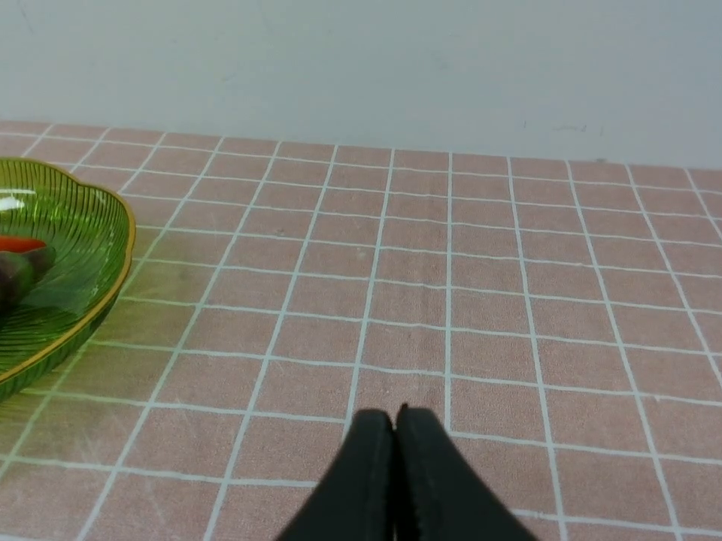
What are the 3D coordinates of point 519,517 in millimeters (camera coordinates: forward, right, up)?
(328, 77, -120)

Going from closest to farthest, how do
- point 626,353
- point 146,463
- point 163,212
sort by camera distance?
1. point 146,463
2. point 626,353
3. point 163,212

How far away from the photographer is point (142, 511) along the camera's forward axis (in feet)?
1.050

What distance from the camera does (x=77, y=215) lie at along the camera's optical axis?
467 mm

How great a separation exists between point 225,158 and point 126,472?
35.0 centimetres

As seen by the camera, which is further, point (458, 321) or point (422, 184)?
point (422, 184)

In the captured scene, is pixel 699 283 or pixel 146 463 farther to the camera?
pixel 699 283

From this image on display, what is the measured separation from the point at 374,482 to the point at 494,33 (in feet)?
1.812

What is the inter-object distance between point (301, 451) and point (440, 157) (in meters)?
0.373

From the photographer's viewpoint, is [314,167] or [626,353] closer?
[626,353]

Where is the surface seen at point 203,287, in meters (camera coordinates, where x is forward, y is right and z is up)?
(0.463, -0.107, -0.012)

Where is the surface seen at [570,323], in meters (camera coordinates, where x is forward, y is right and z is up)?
(0.454, 0.140, -0.035)

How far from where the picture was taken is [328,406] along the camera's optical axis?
1.243 feet

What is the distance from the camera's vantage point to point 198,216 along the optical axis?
53.9 cm

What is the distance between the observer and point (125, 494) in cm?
32.7

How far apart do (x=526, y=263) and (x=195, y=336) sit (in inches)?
9.74

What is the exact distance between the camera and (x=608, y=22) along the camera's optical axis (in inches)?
22.33

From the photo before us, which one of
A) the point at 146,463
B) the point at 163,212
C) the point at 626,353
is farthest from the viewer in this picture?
the point at 163,212

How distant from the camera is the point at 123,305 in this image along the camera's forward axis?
0.443m

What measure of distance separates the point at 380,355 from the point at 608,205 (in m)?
0.285

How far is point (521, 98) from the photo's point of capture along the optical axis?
0.615m

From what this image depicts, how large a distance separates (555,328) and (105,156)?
417 mm

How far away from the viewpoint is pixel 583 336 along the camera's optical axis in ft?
1.451
